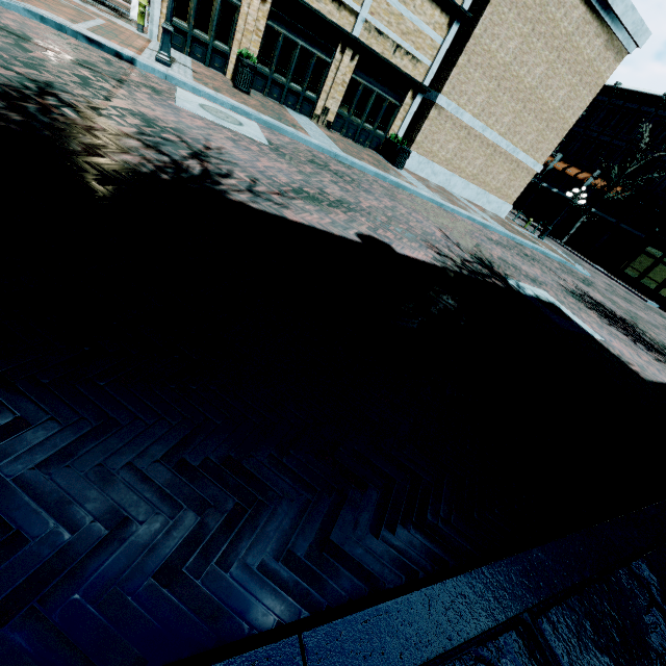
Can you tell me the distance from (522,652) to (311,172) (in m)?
8.40

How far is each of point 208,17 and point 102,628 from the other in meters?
17.2

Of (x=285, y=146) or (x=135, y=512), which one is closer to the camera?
(x=135, y=512)

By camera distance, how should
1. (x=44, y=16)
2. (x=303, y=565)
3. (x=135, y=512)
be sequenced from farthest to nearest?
(x=44, y=16) > (x=303, y=565) > (x=135, y=512)

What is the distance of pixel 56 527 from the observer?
1.31 metres

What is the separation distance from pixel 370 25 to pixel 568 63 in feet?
36.6

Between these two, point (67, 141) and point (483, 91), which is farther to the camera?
point (483, 91)

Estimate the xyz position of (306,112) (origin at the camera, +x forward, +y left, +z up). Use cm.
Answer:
(1518, 121, 1003)

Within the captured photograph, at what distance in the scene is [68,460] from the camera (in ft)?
4.88

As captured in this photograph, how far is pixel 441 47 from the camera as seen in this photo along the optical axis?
580 inches

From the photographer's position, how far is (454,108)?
55.1ft

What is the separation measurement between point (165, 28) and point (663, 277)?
34143 mm

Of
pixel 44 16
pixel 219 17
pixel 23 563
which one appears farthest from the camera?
pixel 219 17

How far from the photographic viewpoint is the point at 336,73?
14.3 metres

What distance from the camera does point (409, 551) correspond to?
188 cm

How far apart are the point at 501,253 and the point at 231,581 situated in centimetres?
1232

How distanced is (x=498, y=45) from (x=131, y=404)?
21.4 metres

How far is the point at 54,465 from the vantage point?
1.45 metres

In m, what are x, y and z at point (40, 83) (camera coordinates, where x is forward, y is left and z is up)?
(4.61, 4.06, 3.45)

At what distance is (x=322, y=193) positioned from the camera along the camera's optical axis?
6898 millimetres

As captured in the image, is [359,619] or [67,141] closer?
[359,619]

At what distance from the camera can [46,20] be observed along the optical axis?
7.16m

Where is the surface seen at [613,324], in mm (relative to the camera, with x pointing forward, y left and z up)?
(10688, -9001, 284)
